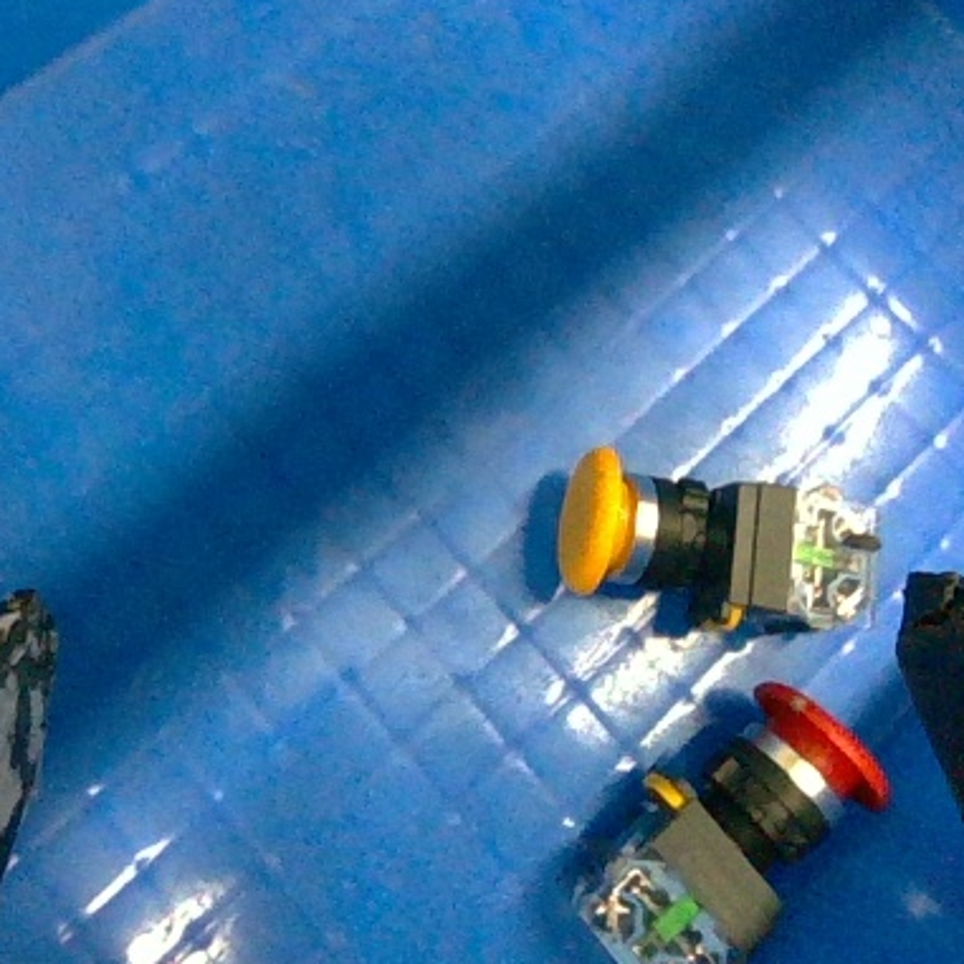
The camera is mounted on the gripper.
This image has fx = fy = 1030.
From the lens, the red button at 805,750 is about 23.9 centimetres away.
The overall length of the yellow button at 616,525 works out to 3.6 centimetres.
